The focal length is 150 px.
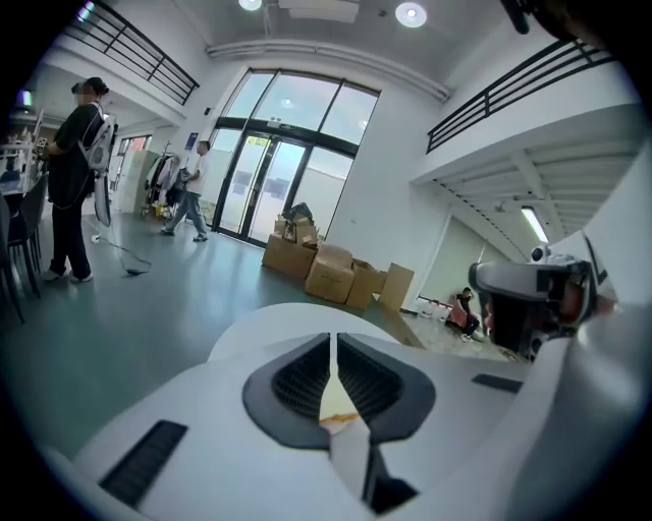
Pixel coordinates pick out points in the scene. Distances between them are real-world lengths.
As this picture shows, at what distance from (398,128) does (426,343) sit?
4.131 meters

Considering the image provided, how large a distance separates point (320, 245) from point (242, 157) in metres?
2.746

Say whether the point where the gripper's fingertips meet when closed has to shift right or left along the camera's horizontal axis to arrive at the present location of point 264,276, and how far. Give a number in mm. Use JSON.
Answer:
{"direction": "left", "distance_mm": 921}

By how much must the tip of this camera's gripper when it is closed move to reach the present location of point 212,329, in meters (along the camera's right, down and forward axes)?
(-0.920, 0.497, 0.878)

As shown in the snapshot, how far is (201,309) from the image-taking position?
3.599ft

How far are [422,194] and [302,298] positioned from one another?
303.0 centimetres

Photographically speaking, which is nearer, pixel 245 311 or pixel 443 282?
pixel 245 311

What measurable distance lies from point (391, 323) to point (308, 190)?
2.929 metres

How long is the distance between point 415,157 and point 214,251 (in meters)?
4.175

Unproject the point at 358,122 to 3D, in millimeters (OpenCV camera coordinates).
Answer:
(649, -2964, 2634)

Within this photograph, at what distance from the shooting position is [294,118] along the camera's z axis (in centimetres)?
263.6

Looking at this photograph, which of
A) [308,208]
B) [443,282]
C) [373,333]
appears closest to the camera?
[373,333]

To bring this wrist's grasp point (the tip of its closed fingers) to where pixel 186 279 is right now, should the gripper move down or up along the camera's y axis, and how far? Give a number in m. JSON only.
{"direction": "down", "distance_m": 0.162}

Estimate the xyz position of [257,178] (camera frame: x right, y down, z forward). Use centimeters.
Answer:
(-152.1, -175.4, 292.2)

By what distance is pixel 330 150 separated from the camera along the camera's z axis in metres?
2.803

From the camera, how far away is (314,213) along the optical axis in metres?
3.056

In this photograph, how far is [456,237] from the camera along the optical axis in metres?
2.961

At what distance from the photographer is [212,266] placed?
1799mm

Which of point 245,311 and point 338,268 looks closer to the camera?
point 245,311

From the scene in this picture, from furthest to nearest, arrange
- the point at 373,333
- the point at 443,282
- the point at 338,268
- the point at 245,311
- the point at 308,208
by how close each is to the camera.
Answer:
the point at 443,282
the point at 308,208
the point at 338,268
the point at 245,311
the point at 373,333

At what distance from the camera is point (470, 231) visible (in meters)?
2.940

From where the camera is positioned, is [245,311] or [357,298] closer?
[245,311]

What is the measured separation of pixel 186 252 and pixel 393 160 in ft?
13.001

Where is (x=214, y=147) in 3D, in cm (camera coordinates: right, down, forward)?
(-270.2, -269.5, 267.6)

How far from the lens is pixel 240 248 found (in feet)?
9.022

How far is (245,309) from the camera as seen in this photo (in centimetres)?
134.7

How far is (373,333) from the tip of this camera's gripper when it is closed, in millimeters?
429
